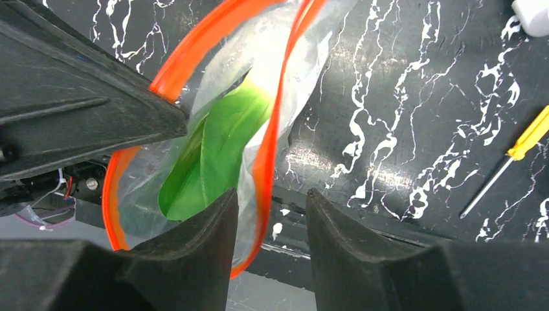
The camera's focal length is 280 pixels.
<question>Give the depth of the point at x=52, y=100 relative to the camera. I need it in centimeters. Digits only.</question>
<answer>11.3</answer>
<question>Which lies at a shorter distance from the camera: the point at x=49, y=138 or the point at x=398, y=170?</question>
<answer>point at x=49, y=138</answer>
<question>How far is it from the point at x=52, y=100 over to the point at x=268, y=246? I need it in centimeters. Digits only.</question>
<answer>35.7</answer>
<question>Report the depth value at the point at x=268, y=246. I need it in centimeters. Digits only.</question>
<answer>42.4</answer>
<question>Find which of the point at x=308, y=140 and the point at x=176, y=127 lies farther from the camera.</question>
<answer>point at x=308, y=140</answer>
